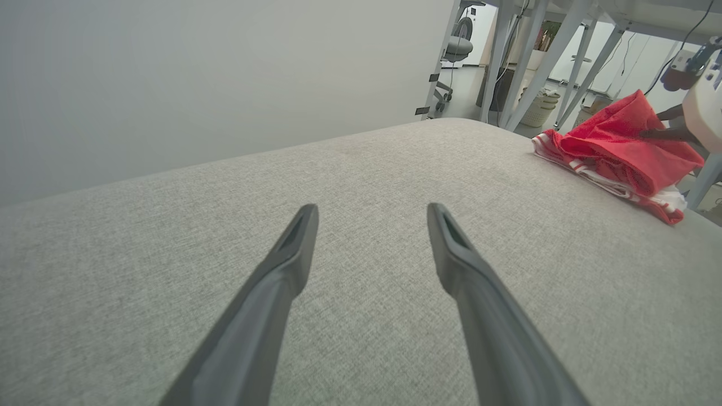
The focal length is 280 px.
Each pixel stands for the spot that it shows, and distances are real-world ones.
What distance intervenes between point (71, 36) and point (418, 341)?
47.8 centimetres

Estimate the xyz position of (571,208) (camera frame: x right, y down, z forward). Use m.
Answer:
(0.211, 0.015, 0.270)

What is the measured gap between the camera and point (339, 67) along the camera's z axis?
55.8 centimetres

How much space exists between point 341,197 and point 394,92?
1.824ft

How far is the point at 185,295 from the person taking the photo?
0.13 meters

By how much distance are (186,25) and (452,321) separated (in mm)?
470

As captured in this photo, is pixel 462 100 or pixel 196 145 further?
pixel 462 100

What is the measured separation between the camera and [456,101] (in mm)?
2187

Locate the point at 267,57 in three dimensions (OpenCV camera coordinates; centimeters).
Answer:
(-15.6, -22.7, 45.8)

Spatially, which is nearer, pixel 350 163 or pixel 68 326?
pixel 68 326

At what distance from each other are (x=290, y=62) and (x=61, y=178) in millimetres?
383

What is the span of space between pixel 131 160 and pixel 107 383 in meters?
0.42

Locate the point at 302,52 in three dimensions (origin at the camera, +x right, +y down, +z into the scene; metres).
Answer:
(-0.104, -0.254, 0.493)

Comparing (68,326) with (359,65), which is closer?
(68,326)

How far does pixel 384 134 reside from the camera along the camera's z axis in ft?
1.33

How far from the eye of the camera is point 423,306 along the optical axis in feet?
0.48

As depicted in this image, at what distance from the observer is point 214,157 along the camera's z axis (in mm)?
484

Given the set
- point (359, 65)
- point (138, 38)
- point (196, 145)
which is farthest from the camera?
point (359, 65)

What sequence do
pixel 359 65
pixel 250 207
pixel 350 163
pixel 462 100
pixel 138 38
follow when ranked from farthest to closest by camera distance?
pixel 462 100, pixel 359 65, pixel 138 38, pixel 350 163, pixel 250 207

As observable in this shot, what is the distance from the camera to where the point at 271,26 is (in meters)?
0.44

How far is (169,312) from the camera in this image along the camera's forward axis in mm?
122

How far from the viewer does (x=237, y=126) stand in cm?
48.5

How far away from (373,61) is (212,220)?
21.25 inches
